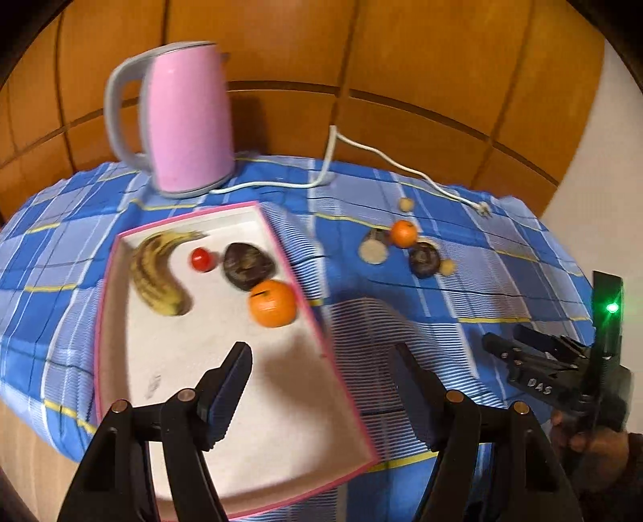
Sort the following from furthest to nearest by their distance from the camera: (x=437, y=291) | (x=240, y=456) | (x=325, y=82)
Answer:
(x=325, y=82) → (x=437, y=291) → (x=240, y=456)

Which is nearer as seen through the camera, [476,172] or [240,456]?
[240,456]

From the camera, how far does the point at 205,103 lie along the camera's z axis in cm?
23.9

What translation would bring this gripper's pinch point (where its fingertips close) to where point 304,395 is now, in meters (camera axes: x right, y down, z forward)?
(-0.011, 0.054, 0.044)

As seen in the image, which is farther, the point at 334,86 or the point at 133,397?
the point at 334,86

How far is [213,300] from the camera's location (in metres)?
0.217

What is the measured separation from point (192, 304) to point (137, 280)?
0.203ft

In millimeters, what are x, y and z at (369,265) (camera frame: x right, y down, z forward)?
(59, -17, 286)

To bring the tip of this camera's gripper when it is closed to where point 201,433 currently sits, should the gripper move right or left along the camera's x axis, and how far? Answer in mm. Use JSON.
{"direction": "left", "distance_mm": 37}

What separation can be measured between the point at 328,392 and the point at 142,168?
378 millimetres

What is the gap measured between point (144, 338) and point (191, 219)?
148mm

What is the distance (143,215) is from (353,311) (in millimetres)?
321

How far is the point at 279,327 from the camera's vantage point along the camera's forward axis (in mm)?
210

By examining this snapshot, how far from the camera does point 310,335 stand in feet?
0.628

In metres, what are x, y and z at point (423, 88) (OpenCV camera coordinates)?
(0.208, -0.385, 0.352)

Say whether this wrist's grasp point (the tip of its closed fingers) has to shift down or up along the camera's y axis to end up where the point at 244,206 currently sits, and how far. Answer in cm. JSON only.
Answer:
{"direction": "up", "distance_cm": 12.3}

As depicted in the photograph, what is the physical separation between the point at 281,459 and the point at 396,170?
0.538 metres

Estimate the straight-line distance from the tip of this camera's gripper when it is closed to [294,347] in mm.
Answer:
76

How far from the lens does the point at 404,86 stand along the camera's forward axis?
1.161 ft

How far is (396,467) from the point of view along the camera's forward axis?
0.470 ft

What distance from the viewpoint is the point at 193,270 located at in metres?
0.237

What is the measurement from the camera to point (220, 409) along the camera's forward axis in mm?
72

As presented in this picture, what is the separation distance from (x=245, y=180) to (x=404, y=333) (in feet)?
1.073

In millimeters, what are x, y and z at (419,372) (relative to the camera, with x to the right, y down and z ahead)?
(39, 36, 87)

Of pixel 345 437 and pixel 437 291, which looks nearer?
pixel 345 437

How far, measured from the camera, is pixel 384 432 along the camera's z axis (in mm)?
162

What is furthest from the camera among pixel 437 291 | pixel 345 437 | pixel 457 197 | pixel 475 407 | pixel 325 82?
pixel 457 197
